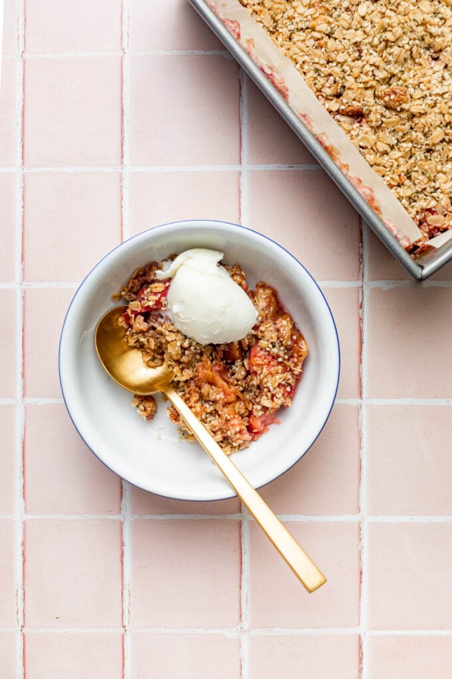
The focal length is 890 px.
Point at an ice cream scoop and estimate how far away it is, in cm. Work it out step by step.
Position in the image: (207, 298)
Opposite edges: (176, 257), (238, 339)
Span in pixels = √((238 − 176)² + (339 − 257)²) = 103 px
Physical span ≈ 5.8 cm
Distance = focal length × physical span ÷ span in pixels = 890 × 5.8 ÷ 103 = 50.1 cm
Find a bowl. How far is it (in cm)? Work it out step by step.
Position in the image: (161, 436)
Opposite edges: (85, 442), (317, 285)
Span in pixels = √((317 − 85)² + (442 − 285)²) = 280 px
Physical span ≈ 16.1 cm
Distance = focal length × physical span ÷ span in pixels = 890 × 16.1 ÷ 280 = 51.2 cm
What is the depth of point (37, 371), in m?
0.545
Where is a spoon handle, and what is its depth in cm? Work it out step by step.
Position in the image: (252, 501)
Opposite edges: (167, 387), (318, 586)
Span in pixels = √((318 − 167)² + (586 − 387)²) = 250 px
Physical span ≈ 13.5 cm
Distance = focal length × physical span ÷ span in pixels = 890 × 13.5 ÷ 250 = 48.1 cm
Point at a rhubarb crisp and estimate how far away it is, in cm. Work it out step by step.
Position in the image: (217, 368)
Opposite edges: (119, 295), (289, 405)
Span in pixels = √((289 − 119)² + (405 − 295)²) = 202 px
Physical span ≈ 11.7 cm
Distance = focal length × physical span ÷ span in pixels = 890 × 11.7 ÷ 202 = 51.5 cm
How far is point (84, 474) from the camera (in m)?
0.549
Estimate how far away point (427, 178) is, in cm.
49.8
